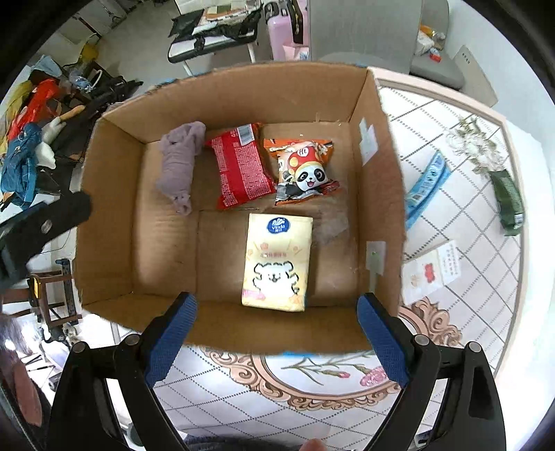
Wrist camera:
(1) the depth at the white-and-red pack at pixel x=434, y=271?
Solution: About 0.229 m
(2) Pixel x=340, y=149 or the orange panda snack bag at pixel x=305, y=170, farther from camera?
Solution: Pixel x=340, y=149
(3) Please compute the straight-line distance between the open cardboard box at pixel x=114, y=215 and the white-and-red pack at pixel x=434, y=271.
Solution: About 0.445 m
(4) is the open cardboard box at pixel x=114, y=215 nearer to camera compared to the yellow tissue pack at pixel x=276, y=264
Solution: No
(5) Looking at this photo, what's the depth of the red snack pack at pixel x=241, y=170?
Solution: About 0.228 m
(6) Which of pixel x=213, y=273 or pixel x=394, y=145 is the shorter distance from the camera?
Solution: Pixel x=394, y=145
(7) depth of the rolled lilac cloth at pixel x=179, y=163
Solution: About 0.228 m
(8) Which one is closer to the lens, pixel x=381, y=144 or the blue packet at pixel x=425, y=187, in this image?
Solution: Pixel x=381, y=144
